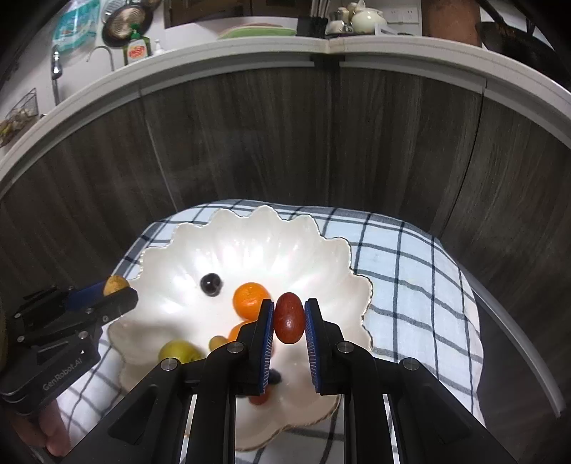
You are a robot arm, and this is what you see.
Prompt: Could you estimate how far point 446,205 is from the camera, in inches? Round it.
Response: Roughly 13 inches.

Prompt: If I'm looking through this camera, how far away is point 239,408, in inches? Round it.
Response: It's roughly 7 inches from the lens.

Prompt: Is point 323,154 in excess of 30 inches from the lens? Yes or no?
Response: no

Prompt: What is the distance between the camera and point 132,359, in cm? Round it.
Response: Looks like 16 centimeters.

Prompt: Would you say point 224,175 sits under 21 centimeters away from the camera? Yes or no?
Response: no

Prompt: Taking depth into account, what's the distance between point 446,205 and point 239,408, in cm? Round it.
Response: The distance is about 44 centimeters.

